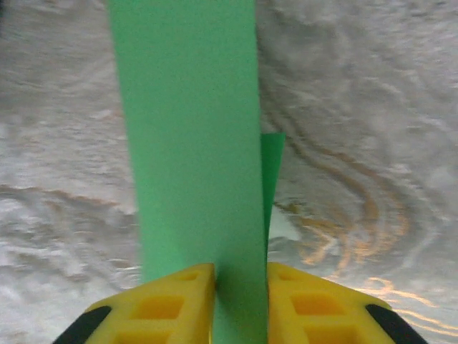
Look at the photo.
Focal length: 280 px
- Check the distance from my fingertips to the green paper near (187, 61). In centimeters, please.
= 7.9
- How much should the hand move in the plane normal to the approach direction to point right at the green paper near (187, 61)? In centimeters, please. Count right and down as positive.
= (-1.9, -6.4)
